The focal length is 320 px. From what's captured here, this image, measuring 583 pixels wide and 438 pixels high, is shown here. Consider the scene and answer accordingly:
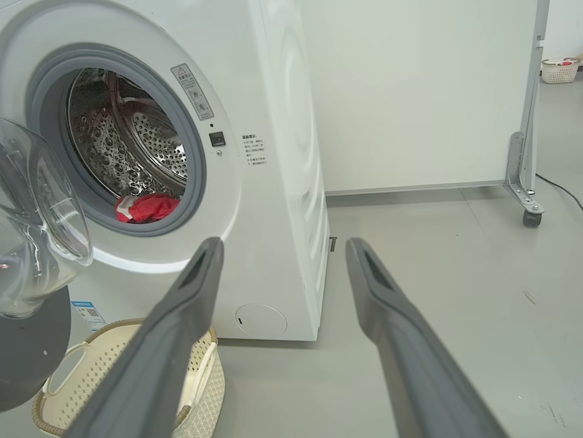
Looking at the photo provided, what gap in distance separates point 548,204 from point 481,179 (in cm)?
19.8

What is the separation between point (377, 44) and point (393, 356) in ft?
3.009

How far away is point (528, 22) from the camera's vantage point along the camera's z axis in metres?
0.738

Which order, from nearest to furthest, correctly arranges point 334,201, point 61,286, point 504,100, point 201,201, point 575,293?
point 61,286
point 201,201
point 575,293
point 504,100
point 334,201

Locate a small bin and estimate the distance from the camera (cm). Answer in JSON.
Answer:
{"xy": [560, 71], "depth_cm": 202.3}

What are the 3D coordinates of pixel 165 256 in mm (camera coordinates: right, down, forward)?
(-239, 70, 580)

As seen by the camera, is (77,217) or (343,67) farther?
(343,67)

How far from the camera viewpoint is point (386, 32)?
80.2 centimetres

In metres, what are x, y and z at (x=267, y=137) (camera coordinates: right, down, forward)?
(-0.032, -0.107, 0.412)

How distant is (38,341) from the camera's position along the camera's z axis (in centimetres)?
33.6

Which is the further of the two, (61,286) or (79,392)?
(79,392)

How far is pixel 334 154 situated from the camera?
3.340 ft

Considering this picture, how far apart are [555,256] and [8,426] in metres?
1.256

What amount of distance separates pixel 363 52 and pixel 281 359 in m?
0.779

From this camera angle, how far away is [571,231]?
82.7cm

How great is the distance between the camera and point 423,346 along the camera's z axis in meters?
0.067

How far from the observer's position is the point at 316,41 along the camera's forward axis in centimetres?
83.8

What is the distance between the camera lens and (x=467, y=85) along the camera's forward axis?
0.840m
